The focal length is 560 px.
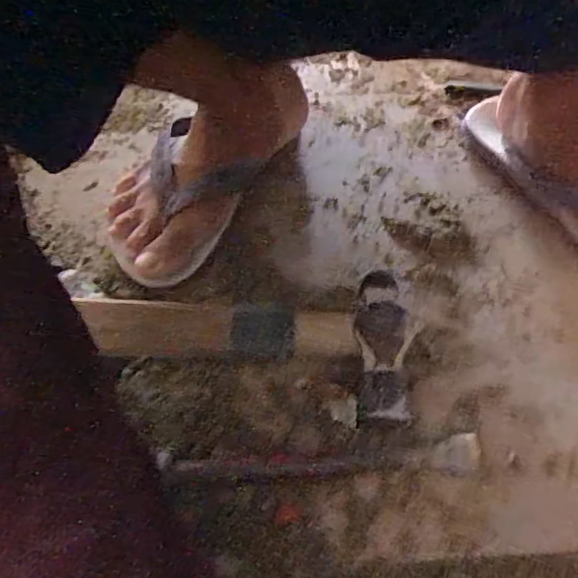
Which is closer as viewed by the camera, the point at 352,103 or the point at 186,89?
the point at 186,89

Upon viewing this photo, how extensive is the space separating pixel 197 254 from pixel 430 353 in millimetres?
195

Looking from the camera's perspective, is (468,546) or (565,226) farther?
(565,226)

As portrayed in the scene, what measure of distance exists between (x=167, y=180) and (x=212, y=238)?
0.058 m

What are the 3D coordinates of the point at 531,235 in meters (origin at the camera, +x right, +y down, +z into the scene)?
(0.204, -0.045, 0.474)

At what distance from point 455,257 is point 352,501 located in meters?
0.217

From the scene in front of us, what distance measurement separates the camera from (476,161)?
0.524m

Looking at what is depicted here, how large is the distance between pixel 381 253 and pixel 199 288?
152 millimetres

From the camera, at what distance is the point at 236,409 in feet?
1.256

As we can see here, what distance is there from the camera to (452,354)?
0.414m

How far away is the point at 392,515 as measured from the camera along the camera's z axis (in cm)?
34.8

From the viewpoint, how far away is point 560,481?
0.361 meters

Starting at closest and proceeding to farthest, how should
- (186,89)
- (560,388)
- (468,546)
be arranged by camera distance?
(468,546) → (560,388) → (186,89)

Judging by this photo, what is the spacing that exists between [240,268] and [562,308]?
252mm

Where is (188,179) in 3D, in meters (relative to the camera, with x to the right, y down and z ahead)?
(-0.081, -0.088, 0.453)

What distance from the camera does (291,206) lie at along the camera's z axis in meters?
0.484

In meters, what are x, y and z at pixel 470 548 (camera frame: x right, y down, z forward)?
(0.109, 0.156, 0.339)

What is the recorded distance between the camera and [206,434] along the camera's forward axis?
14.58 inches

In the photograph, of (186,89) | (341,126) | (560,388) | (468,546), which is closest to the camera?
(468,546)

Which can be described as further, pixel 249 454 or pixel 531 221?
pixel 531 221

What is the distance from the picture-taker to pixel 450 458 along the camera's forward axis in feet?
1.184

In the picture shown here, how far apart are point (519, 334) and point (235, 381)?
216mm

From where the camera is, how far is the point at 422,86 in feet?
1.933
